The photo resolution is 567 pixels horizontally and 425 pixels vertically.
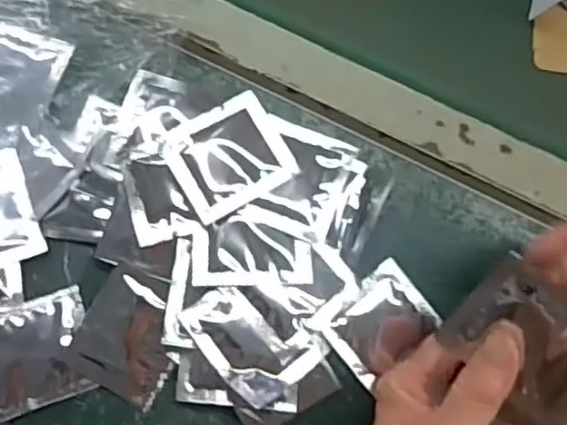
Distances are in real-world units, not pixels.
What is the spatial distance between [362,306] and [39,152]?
8.90 inches

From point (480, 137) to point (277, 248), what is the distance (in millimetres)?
156

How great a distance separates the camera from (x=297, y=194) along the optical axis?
380 mm

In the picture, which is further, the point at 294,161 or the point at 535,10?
the point at 535,10

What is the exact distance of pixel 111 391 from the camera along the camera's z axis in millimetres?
372

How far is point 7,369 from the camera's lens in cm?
36.4

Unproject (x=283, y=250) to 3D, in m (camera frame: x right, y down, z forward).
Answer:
(-0.001, 0.022, 0.375)

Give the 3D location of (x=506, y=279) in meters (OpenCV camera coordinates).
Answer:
(0.112, 0.032, 0.327)

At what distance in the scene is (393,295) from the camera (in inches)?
15.46

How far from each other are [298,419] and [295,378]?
0.093 feet

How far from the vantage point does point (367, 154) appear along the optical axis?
40.7cm

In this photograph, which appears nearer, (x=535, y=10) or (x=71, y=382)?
(x=71, y=382)

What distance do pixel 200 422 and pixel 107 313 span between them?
3.36 inches

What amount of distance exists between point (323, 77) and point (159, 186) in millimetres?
135

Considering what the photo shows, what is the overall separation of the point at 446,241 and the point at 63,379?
251 mm

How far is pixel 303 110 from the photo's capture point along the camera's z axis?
0.407 m

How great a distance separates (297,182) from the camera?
1.251 ft

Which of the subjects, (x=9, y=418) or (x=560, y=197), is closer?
(x=9, y=418)

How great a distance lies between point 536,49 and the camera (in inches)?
17.02

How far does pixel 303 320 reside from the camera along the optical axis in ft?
1.227

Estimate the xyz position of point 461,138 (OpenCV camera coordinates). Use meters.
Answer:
(0.116, -0.050, 0.413)
